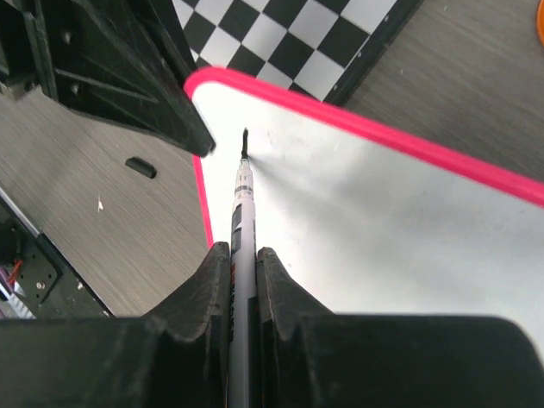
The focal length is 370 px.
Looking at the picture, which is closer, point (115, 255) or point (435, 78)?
point (435, 78)

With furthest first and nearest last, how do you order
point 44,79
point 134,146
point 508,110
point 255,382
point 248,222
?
point 134,146, point 508,110, point 44,79, point 248,222, point 255,382

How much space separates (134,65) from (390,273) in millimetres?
156

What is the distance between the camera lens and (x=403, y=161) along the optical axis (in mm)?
142

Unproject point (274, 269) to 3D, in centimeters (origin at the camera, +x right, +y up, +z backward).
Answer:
(0.1, -2.0, -11.4)

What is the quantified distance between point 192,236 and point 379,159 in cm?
32.7

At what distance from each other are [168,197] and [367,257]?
12.23 inches

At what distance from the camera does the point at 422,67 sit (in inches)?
13.82

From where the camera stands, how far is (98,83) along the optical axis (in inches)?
6.77

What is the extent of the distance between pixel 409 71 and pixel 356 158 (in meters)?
0.249

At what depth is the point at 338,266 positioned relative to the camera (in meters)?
0.209

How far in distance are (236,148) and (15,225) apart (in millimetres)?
496

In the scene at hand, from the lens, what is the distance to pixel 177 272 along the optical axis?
0.447 meters

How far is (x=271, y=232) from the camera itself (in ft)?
0.716

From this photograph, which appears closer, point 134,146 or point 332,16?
point 332,16

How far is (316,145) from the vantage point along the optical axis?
156 millimetres

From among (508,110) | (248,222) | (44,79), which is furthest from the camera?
(508,110)

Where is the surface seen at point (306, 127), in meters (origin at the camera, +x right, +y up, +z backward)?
(0.014, 0.031, -0.152)

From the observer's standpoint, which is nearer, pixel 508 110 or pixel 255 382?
pixel 255 382

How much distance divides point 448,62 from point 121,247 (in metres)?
0.419

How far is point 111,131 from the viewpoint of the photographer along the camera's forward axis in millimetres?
471

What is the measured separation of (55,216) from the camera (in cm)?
51.0

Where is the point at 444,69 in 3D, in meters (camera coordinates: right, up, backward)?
(0.156, 0.122, -0.346)
